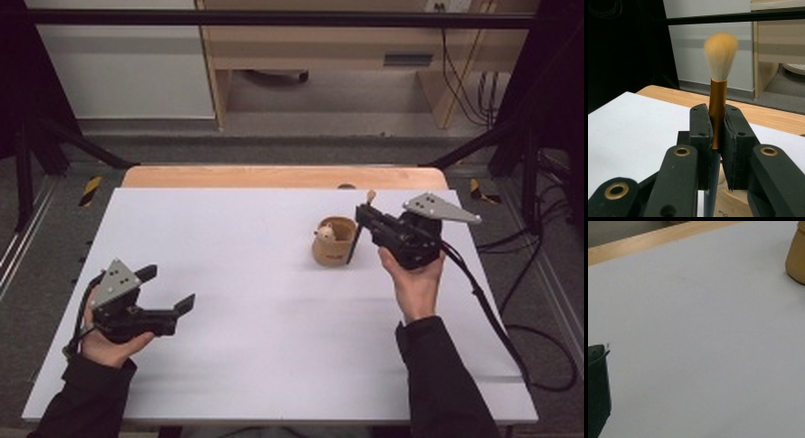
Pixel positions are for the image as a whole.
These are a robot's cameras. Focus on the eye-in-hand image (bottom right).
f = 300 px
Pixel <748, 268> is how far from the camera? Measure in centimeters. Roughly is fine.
Roughly 39cm.
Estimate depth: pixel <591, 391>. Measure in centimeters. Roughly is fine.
Roughly 8cm.
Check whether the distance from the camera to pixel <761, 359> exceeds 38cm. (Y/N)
N.
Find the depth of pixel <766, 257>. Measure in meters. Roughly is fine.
Roughly 0.42m.
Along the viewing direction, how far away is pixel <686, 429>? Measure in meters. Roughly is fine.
Roughly 0.22m.
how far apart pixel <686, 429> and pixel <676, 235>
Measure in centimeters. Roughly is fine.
Roughly 38cm.
